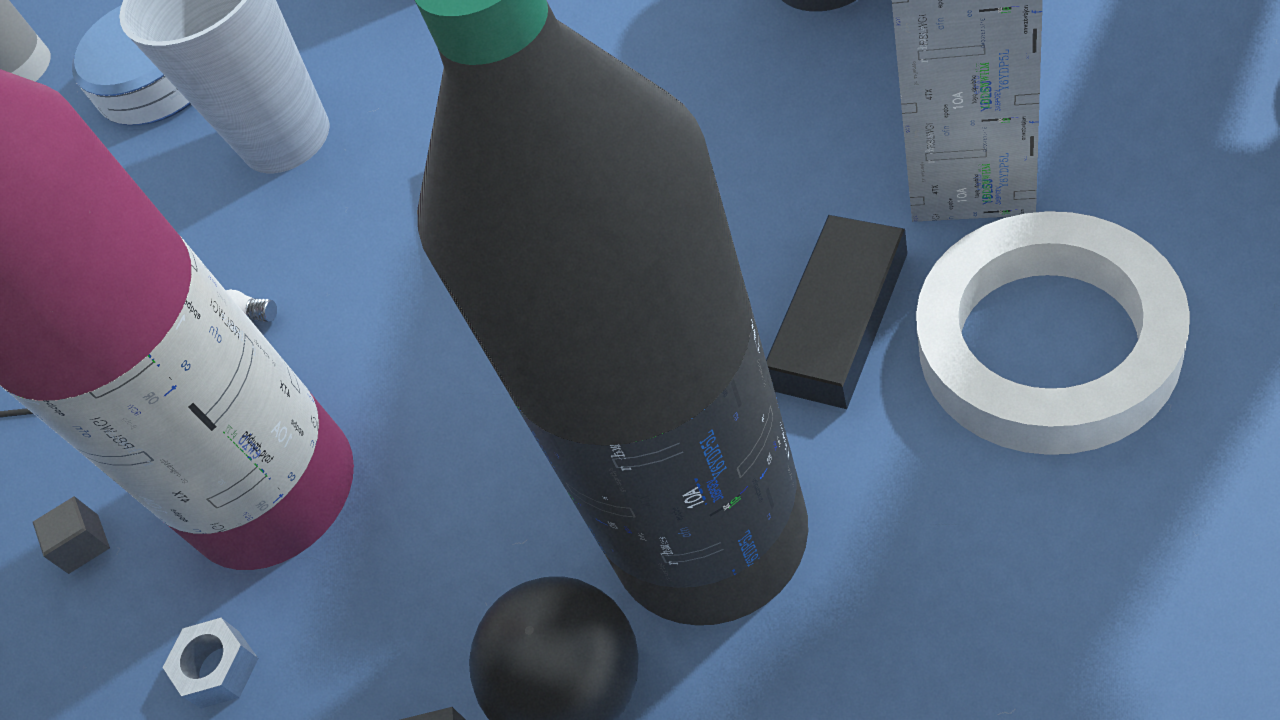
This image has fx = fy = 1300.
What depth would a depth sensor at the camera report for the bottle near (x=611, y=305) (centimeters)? 35.8 centimeters or so.
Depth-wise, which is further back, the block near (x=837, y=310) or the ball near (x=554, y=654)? I'd go with the block.
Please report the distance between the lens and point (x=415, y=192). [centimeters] Approximately 72.1 centimeters.
